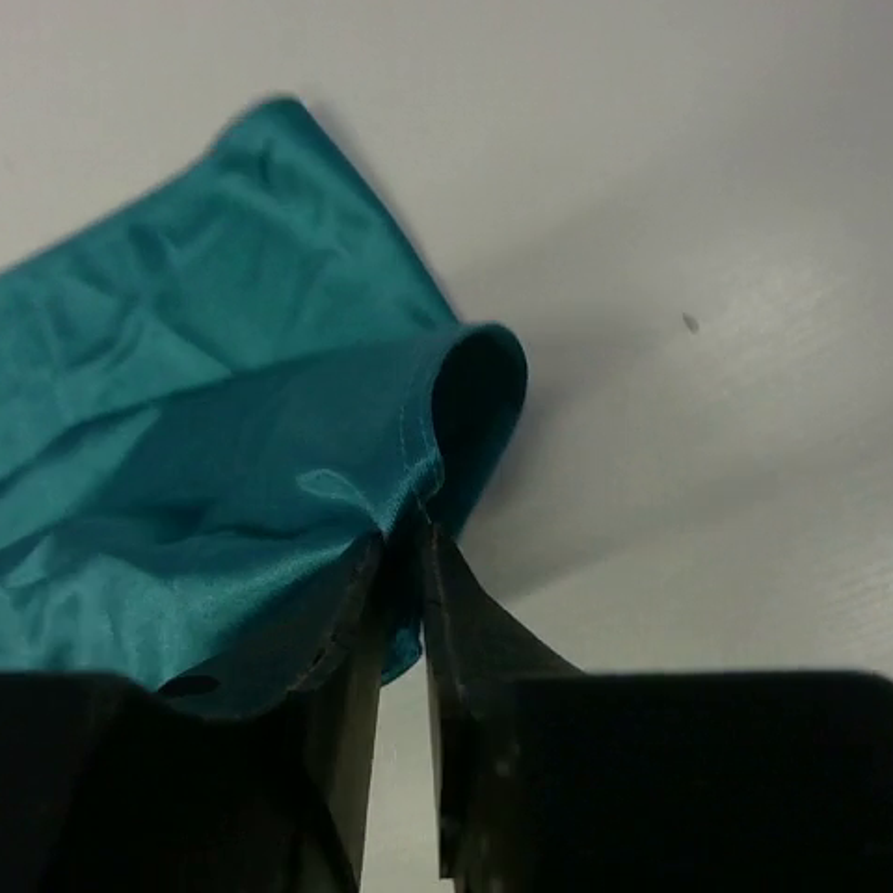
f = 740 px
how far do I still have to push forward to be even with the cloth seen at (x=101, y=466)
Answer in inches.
5.3 in
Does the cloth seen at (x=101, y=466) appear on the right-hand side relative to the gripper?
no
